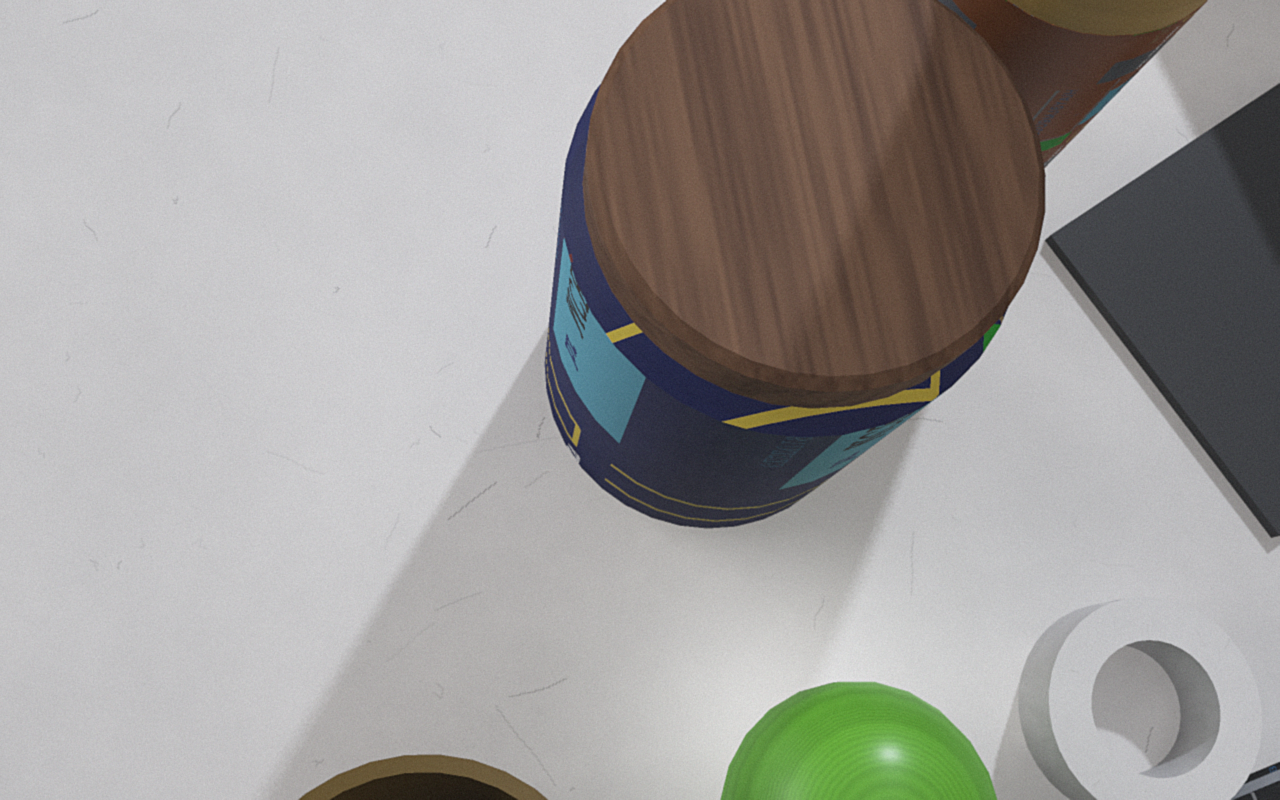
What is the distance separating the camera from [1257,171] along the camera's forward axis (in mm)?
361

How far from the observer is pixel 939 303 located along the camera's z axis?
202 millimetres

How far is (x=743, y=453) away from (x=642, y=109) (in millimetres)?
65

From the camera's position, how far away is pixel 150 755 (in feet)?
0.982

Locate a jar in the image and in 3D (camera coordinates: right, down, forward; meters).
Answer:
(781, 245), at (0.022, -0.024, 0.202)

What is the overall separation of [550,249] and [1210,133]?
18.9 centimetres

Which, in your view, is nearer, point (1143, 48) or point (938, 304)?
point (938, 304)

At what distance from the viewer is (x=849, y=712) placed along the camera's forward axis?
10.69 inches

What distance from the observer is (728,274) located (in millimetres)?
200

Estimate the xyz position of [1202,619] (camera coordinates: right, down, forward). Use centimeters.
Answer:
(13.6, 5.3, 31.2)

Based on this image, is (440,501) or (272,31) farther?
(272,31)

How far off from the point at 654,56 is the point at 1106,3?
0.084 metres

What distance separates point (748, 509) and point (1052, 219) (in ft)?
0.434

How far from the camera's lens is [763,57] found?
0.210m

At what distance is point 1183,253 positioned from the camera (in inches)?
13.86

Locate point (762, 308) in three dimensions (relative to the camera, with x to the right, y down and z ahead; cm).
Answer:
(1.9, -1.4, 19.9)

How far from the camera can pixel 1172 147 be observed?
364 mm

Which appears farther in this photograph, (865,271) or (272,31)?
(272,31)
